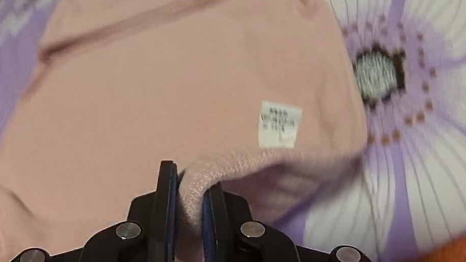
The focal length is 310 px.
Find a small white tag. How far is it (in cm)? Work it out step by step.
Position in the image: (281, 125)
Edge pixels: (258, 123), (298, 130)
Apparent size = √((298 − 258)² + (130 − 123)²) = 41 px
Real size ≈ 2.6 cm
Depth = focal length × real size ÷ apparent size = 310 × 2.6 ÷ 41 = 19.7 cm
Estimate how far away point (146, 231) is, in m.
0.08
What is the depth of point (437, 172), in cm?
13.2
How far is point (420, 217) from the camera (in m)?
0.13
